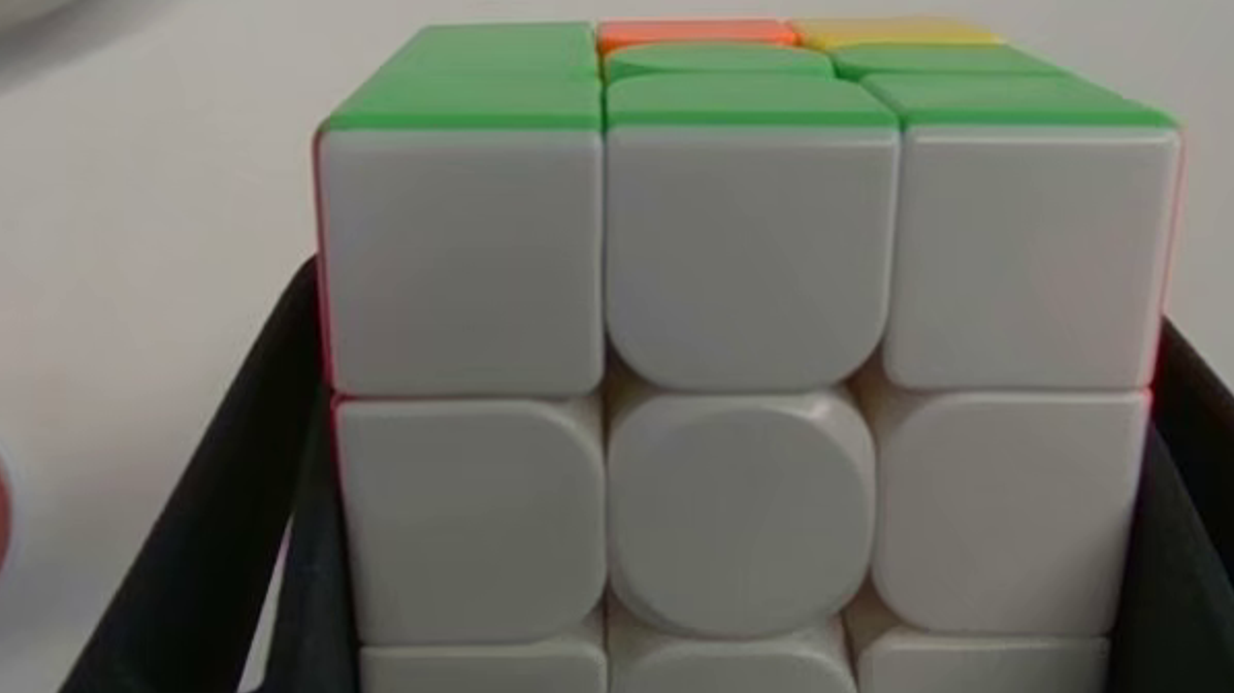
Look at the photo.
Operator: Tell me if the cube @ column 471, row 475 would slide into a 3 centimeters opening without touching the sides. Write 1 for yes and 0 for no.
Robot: 1
